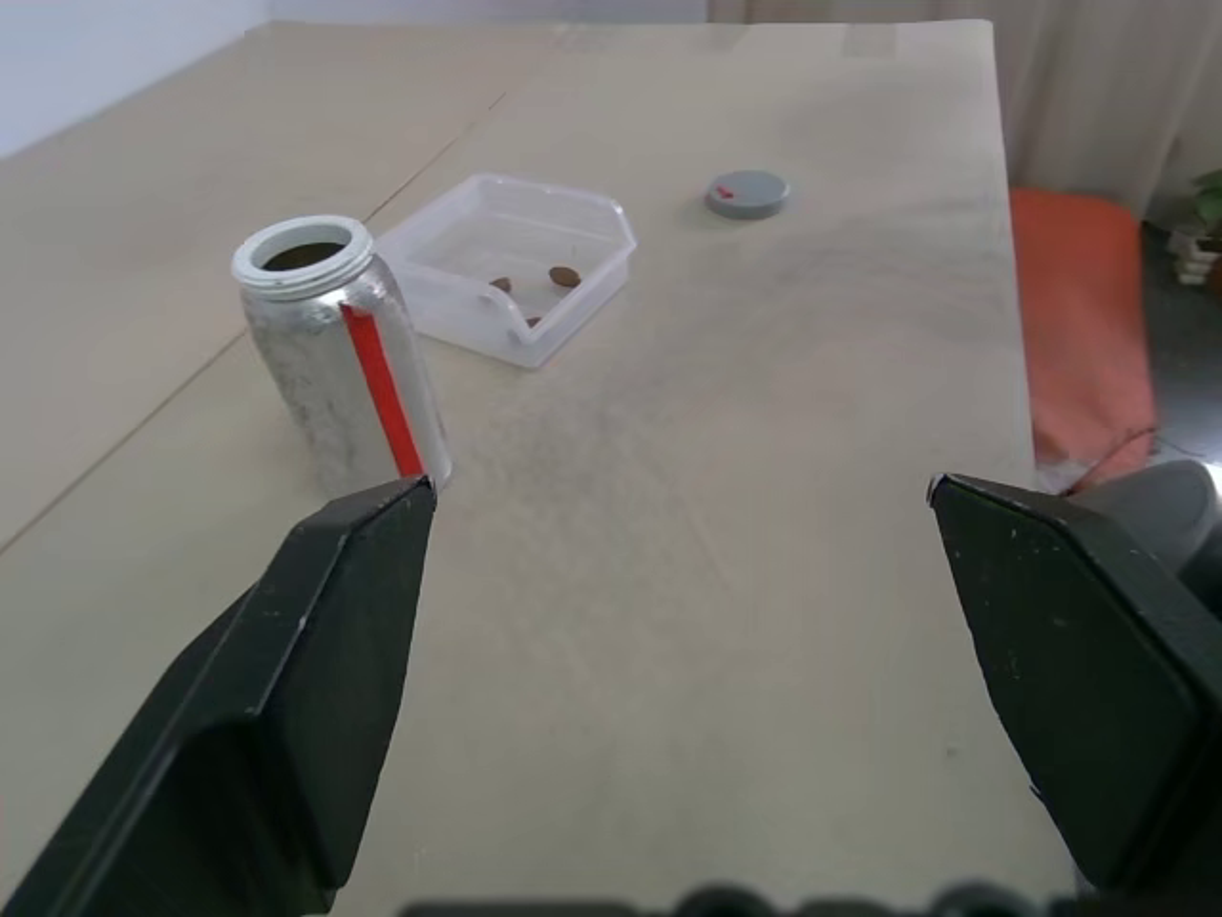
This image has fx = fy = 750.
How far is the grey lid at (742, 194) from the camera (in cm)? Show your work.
Physical span ≈ 5.4 cm
Endpoints: (705, 194), (787, 194)
Apparent span = 787 - 705 = 82 px
Distance = focal length · physical span / apparent span = 750 · 5.4 / 82 = 49.4 cm
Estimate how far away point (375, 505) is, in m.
0.08
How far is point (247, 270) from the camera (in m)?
0.26
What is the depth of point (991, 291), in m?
0.41
